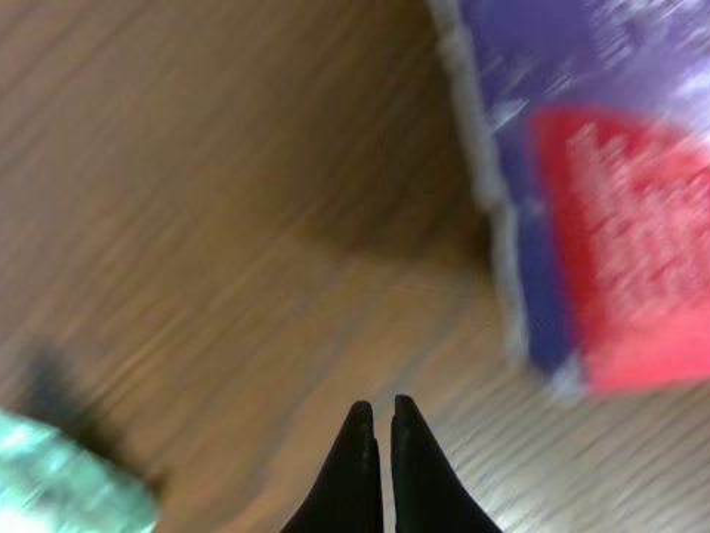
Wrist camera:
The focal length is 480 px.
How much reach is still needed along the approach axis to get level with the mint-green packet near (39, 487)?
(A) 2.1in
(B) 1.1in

(A)

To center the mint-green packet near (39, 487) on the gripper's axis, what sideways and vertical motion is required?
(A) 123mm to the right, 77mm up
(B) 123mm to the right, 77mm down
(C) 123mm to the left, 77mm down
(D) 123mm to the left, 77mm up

(C)

